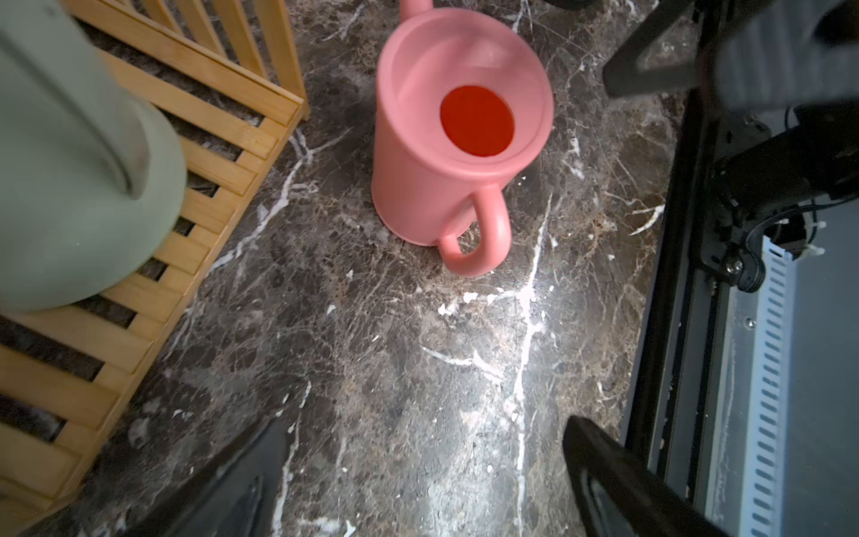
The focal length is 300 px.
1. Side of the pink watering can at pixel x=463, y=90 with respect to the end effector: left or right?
right
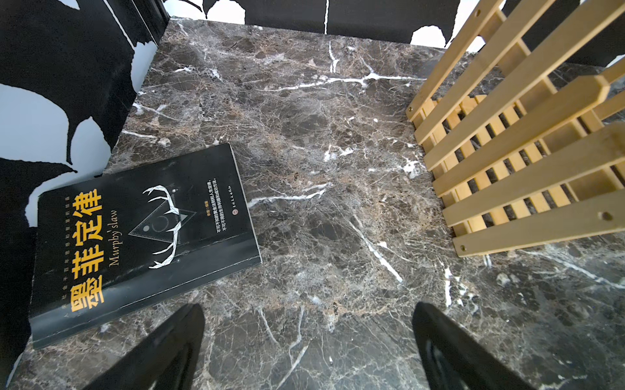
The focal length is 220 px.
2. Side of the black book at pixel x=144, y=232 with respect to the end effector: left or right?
left
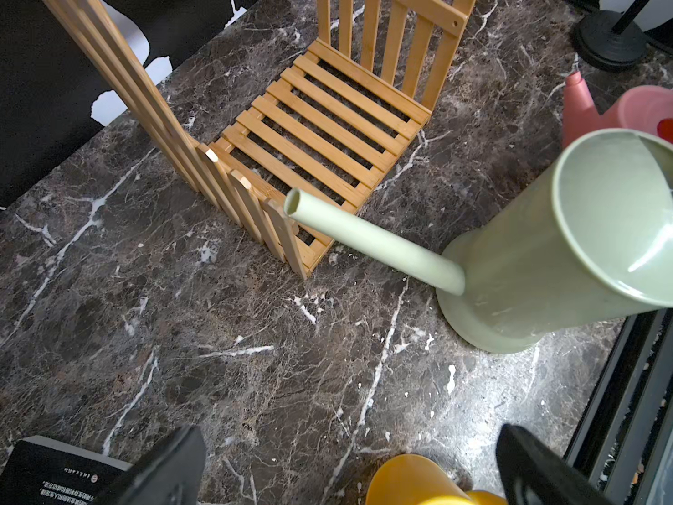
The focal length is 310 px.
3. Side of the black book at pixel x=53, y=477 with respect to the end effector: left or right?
left
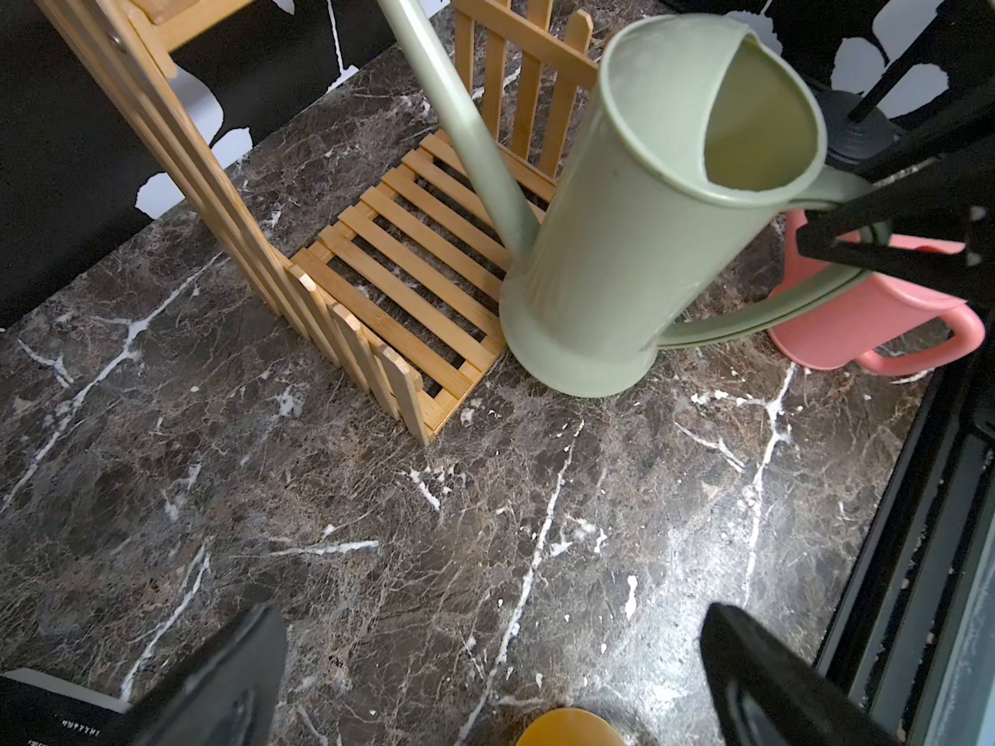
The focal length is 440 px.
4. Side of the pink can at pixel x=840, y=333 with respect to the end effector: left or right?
right
